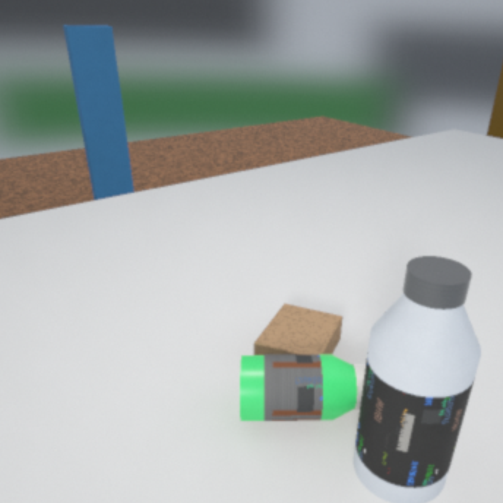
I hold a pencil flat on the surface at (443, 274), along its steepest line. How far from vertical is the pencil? about 90 degrees
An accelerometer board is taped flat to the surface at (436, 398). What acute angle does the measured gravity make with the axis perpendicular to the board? about 89 degrees
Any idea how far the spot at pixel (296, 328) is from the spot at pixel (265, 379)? about 8.4 centimetres
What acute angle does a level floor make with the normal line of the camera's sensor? about 25 degrees
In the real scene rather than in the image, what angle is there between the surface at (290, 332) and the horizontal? about 0 degrees
